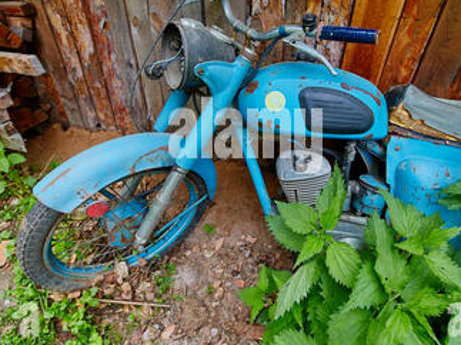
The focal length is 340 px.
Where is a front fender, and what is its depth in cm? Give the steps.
Location: (112, 168)
Opposite edges: (34, 187), (209, 158)
Span in the image = √((209 - 34)² + (187 - 158)²) = 177 px
Real span ≈ 47.8 cm
Depth = focal length × real span / span in the image = 340 × 47.8 / 177 = 91.8 cm
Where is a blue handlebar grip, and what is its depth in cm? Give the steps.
Location: (350, 34)
Opposite edges: (320, 33), (378, 36)
Span in the image = √((378 - 320)² + (36 - 33)²) = 58 px
Real span ≈ 14.0 cm
Depth = focal length × real span / span in the image = 340 × 14.0 / 58 = 82.1 cm
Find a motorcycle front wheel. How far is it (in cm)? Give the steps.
Location: (106, 230)
Opposite edges: (19, 263), (206, 191)
Span in the image = √((206 - 19)² + (263 - 191)²) = 200 px
Real span ≈ 65.1 cm
Depth = focal length × real span / span in the image = 340 × 65.1 / 200 = 110.7 cm
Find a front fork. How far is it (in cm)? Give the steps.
Location: (199, 133)
Opposite edges: (137, 245), (239, 56)
Span in the image = √((239 - 137)² + (245 - 56)²) = 215 px
Real span ≈ 57.0 cm
Depth = focal length × real span / span in the image = 340 × 57.0 / 215 = 90.1 cm
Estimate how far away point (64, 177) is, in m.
0.903
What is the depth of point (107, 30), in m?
1.341
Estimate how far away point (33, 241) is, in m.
0.933
